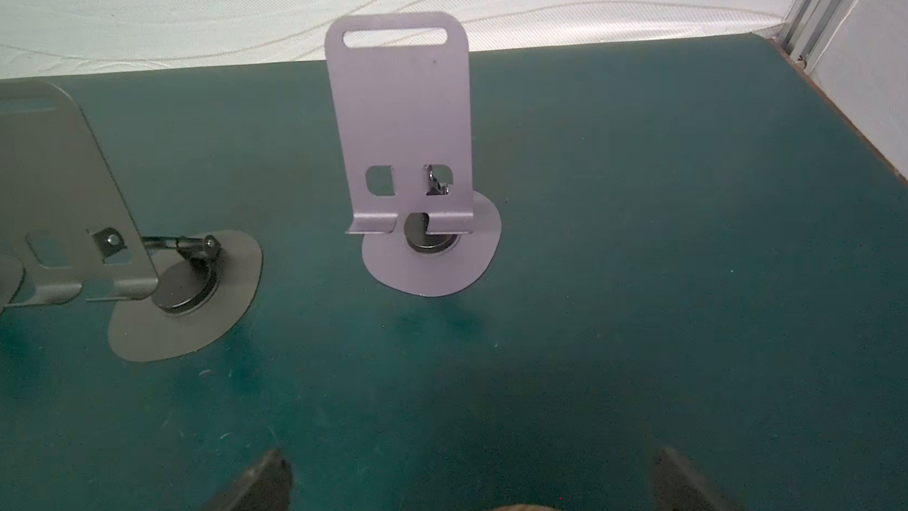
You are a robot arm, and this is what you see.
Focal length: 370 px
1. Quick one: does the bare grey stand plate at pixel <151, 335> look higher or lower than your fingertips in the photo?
In the photo, the bare grey stand plate at pixel <151, 335> appears higher than the fingertips.
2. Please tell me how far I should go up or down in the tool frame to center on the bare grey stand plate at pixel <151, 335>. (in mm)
The TCP, moving up or down in the gripper's frame to center on the bare grey stand plate at pixel <151, 335>, needs to go 38 millimetres down.
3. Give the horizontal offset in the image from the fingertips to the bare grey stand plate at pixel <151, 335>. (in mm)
171 millimetres left to line up with the bare grey stand plate at pixel <151, 335>.
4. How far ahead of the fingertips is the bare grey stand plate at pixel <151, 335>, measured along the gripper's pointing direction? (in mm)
101 millimetres more.
